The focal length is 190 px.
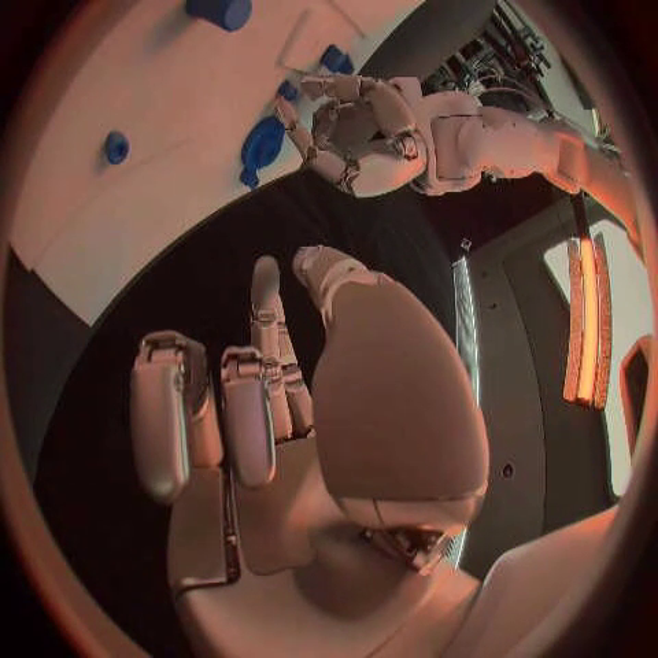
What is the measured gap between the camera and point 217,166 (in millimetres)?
150

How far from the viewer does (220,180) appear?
0.171 meters

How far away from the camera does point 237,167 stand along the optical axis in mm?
182

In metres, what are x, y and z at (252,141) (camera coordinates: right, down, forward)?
(-0.079, -0.164, 0.156)

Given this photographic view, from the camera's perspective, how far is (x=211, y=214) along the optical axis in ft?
0.672

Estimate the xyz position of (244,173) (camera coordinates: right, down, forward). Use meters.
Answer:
(-0.103, -0.159, 0.194)

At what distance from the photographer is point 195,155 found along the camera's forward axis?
0.372ft

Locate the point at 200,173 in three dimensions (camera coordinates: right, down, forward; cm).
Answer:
(-12.4, -12.4, 13.7)

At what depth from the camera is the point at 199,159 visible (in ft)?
0.399

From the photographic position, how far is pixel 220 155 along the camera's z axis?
141mm

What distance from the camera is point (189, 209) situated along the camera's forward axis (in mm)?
160

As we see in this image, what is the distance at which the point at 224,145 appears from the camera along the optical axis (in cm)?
13.5
